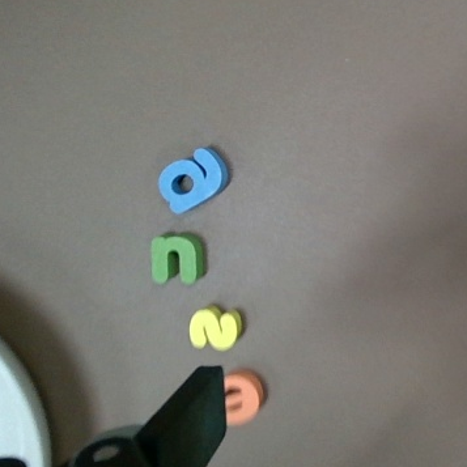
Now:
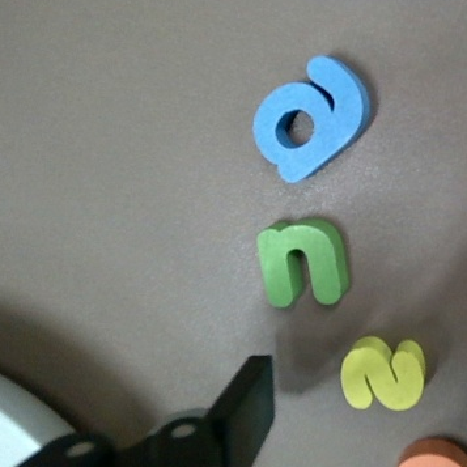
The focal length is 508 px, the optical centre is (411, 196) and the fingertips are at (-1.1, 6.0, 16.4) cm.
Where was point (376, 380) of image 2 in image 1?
[210, 330]
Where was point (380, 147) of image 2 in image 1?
[230, 199]
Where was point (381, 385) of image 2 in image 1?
[212, 334]
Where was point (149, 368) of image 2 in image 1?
[67, 313]
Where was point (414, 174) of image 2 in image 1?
[248, 217]
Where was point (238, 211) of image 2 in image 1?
[142, 224]
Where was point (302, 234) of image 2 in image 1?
[179, 243]
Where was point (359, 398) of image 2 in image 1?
[198, 340]
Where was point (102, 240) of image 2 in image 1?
[51, 231]
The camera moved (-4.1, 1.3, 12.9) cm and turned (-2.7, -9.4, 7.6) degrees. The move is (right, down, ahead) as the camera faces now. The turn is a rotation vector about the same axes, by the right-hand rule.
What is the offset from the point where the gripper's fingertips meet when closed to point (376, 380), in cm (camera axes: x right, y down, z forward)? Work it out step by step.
In image 1: (210, 330)
Lens distortion: small
With the camera's turn undone = (210, 330) rotated by (2.7, 9.4, -7.6) degrees = (319, 318)
Parallax in y = 318 - 380 = -62 px
Pixels from centre = 318 - 196 = 122 px
Depth = (focal length × move down - pixels from centre × move ahead) / parallax = (508 × 1.3 - 122 × 12.9) / (-62) = (660.4 - 1573.8) / (-62) = -913.4 / (-62) = 14.7 cm
Right of the camera = (x - centre x) × depth / focal length = (376 - 411) × 14.7 / 508 = -1.0 cm
Down from the camera = (y - centre y) × depth / focal length = (380 - 196) × 14.7 / 508 = 5.3 cm
From the fingertips = (right, down, depth) - fingertips = (-1.0, 5.3, 14.7) - (-1.1, 6.0, 16.4) = (0.1, -0.7, -1.7) cm
If I closed now, would that point be between the fingertips? yes
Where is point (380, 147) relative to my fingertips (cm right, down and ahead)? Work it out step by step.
In image 1: (230, 199)
Lens distortion: small
With the camera's turn undone = (230, 199) rotated by (2.7, 9.4, -7.6) degrees = (320, 193)
Parallax in x = 320 - 380 = -60 px
Pixels from centre = 320 - 411 = -91 px
Depth = (focal length × move right - pixels from centre × move ahead) / parallax = (508 × (-4.1) - (-91) × 12.9) / (-60) = (-2082.8 - (-1173.9)) / (-60) = -908.9 / (-60) = 15.1 cm
Right of the camera = (x - centre x) × depth / focal length = (380 - 411) × 15.1 / 508 = -0.9 cm
Down from the camera = (y - centre y) × depth / focal length = (147 - 196) × 15.1 / 508 = -1.5 cm
From the fingertips = (right, down, depth) - fingertips = (-0.9, -1.5, 15.1) - (-1.1, 6.0, 16.4) = (0.2, -7.5, -1.3) cm
If I closed now, would that point be between the fingertips? no
